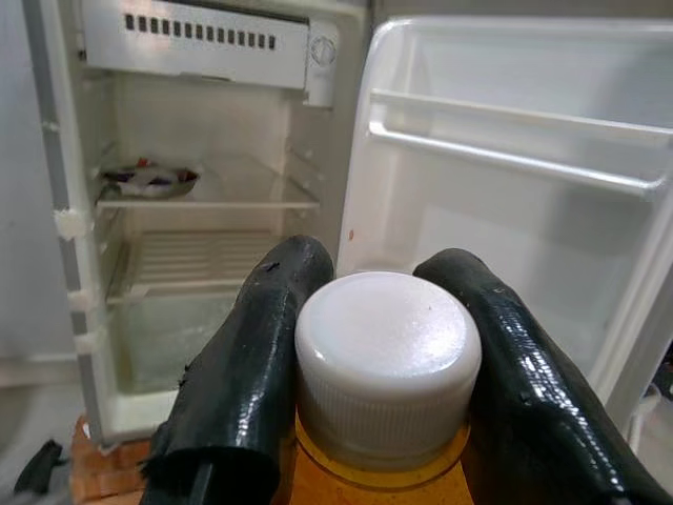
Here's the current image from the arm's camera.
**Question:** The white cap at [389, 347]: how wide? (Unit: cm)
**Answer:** 2.6 centimeters

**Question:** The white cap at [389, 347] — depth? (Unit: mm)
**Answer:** 62 millimeters

